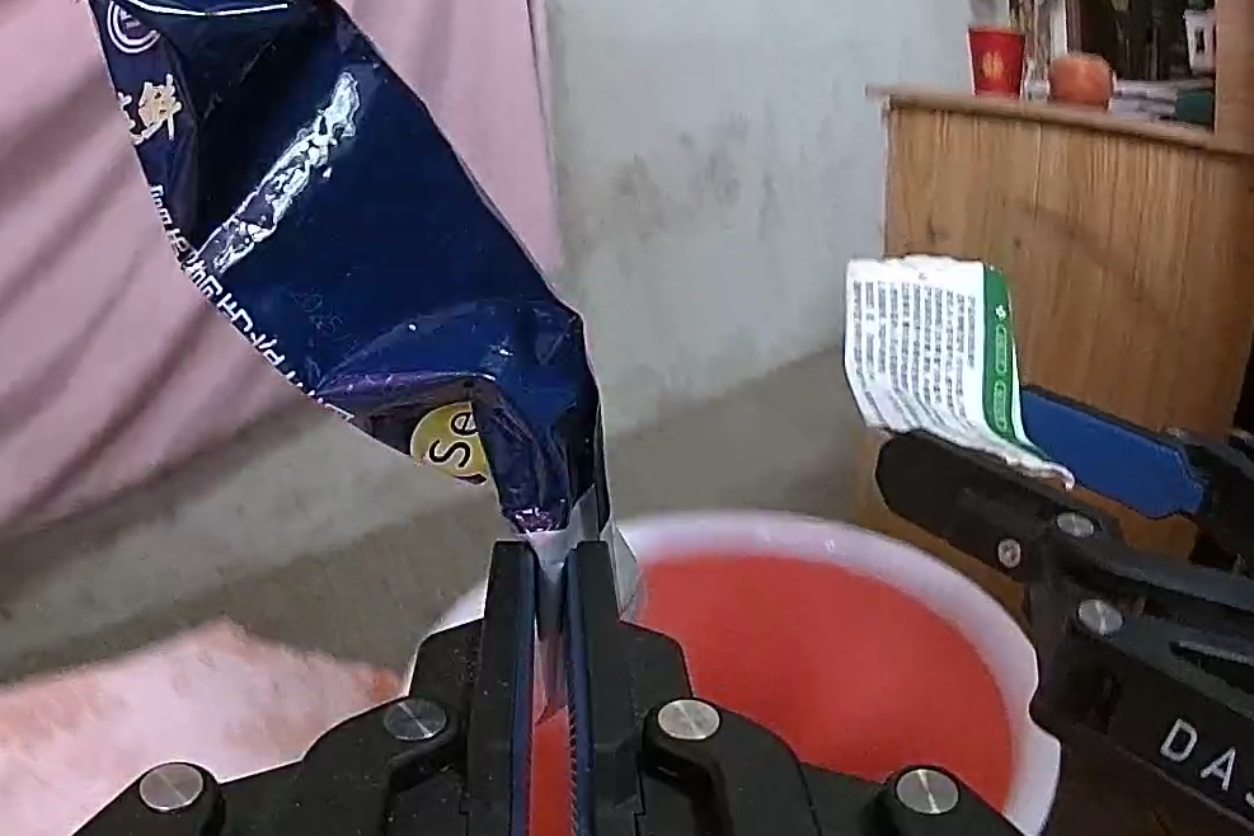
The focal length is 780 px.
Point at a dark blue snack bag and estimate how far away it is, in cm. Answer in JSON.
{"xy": [313, 196], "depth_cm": 9.6}
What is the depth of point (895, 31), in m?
1.776
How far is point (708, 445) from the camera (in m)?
1.488
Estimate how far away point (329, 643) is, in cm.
99.8
